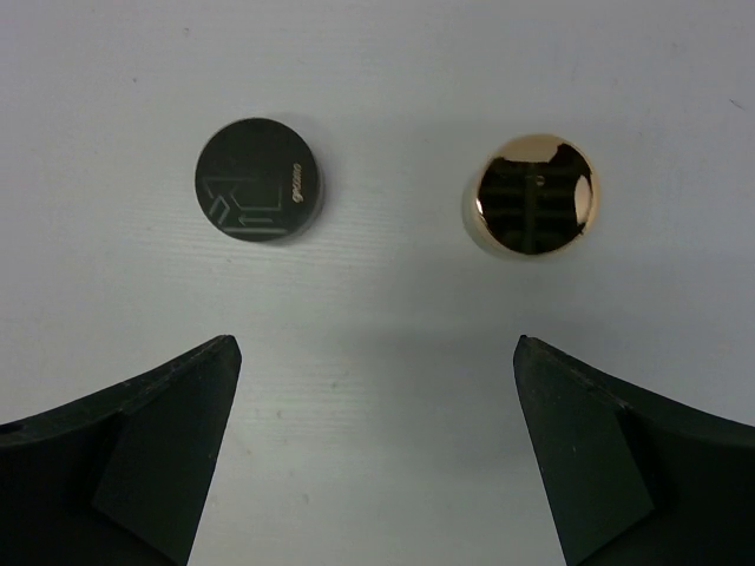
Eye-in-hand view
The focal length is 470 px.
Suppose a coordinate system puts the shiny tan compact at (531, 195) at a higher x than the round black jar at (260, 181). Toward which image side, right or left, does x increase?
Right.
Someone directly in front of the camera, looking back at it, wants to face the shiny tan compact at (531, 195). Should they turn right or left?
Left.
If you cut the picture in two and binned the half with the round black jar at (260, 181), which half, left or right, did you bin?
Left.
